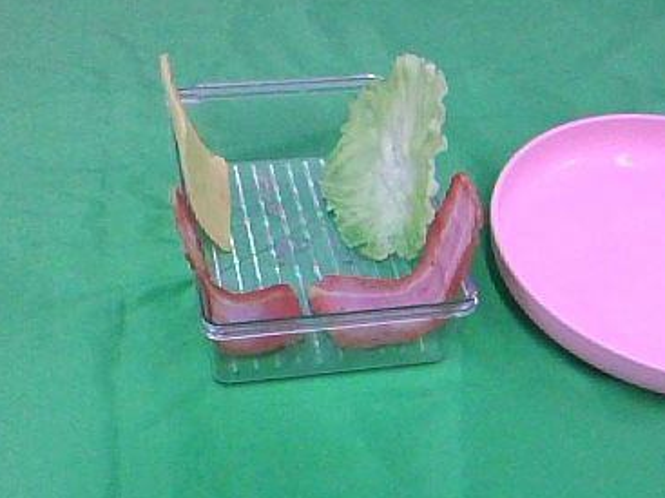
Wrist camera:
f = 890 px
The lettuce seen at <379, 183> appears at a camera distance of 49.3 centimetres.
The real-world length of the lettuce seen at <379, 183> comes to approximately 10.7 centimetres.
